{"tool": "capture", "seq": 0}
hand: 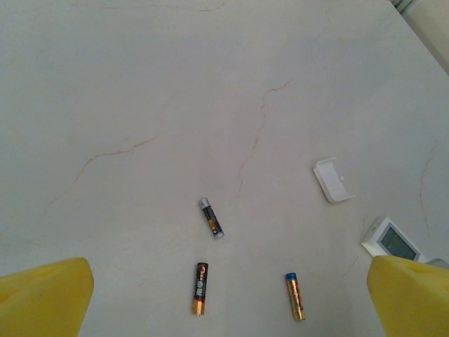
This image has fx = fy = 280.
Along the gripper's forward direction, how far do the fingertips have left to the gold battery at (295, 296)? Approximately 11.6 cm
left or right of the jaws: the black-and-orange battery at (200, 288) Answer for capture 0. Left
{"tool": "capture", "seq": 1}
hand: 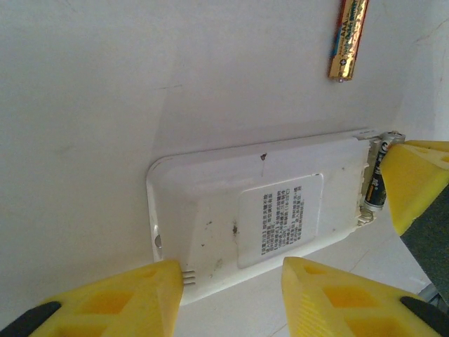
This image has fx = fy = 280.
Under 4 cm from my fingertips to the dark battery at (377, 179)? No
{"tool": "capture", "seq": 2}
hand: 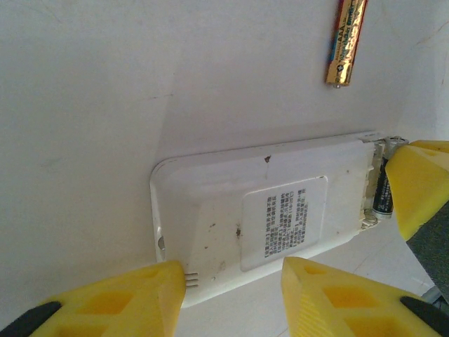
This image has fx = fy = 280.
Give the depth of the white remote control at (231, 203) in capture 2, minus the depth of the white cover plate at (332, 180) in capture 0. -26.1 cm
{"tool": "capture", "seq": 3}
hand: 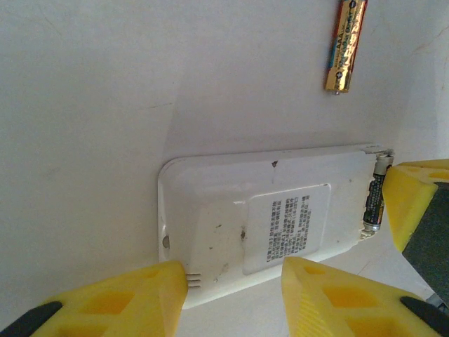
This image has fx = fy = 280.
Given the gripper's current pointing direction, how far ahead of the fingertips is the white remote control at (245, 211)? Approximately 0.7 cm
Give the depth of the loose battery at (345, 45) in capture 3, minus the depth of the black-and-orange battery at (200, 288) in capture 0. -12.8 cm
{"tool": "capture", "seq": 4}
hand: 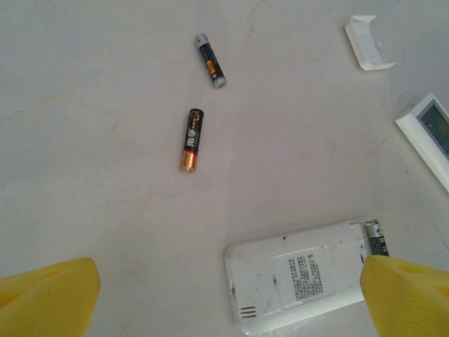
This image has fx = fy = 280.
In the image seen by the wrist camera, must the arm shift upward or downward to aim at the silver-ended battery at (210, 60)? Up
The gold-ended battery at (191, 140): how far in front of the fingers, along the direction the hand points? Approximately 10.5 cm
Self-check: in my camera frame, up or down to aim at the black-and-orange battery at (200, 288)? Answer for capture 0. Down
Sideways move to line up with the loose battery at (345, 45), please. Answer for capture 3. Right by 4.8 cm
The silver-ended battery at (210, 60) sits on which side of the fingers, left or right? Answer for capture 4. Left
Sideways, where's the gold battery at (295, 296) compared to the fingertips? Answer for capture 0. Right by 6.6 cm
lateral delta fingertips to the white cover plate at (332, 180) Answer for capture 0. Right by 13.3 cm
